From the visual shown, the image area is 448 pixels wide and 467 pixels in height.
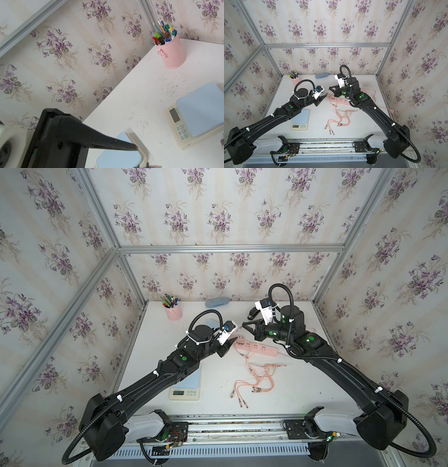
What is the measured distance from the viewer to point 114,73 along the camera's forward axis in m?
0.800

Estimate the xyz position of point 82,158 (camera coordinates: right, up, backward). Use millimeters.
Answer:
(-34, -87, -191)

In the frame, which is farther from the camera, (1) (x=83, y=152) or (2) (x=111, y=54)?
(2) (x=111, y=54)

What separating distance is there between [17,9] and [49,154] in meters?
0.582

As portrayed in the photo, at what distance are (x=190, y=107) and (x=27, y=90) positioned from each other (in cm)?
61.9

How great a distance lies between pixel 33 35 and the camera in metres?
0.621

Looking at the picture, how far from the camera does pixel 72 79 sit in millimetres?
724

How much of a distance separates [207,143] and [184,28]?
499 millimetres

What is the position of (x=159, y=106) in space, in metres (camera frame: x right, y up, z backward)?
(0.173, -0.074, -0.504)

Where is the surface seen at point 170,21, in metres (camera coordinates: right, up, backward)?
(0.287, 0.284, -0.697)

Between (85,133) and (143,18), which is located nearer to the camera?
(85,133)

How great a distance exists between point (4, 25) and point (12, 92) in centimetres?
22.4

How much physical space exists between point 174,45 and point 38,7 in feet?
1.641

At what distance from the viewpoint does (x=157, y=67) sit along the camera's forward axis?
64.0 centimetres

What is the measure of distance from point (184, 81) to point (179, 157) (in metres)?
0.254

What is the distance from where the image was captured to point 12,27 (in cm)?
59.2

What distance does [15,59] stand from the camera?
2.044 ft

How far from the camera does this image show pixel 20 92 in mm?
662

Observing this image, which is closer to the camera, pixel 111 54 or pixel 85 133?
pixel 85 133

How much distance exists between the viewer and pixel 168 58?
1.805ft

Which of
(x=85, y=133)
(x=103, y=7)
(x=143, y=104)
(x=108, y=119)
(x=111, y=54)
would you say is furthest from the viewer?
(x=111, y=54)

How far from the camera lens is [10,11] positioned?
57.9 centimetres

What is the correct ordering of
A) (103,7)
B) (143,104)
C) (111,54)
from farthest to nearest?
(111,54) > (103,7) > (143,104)
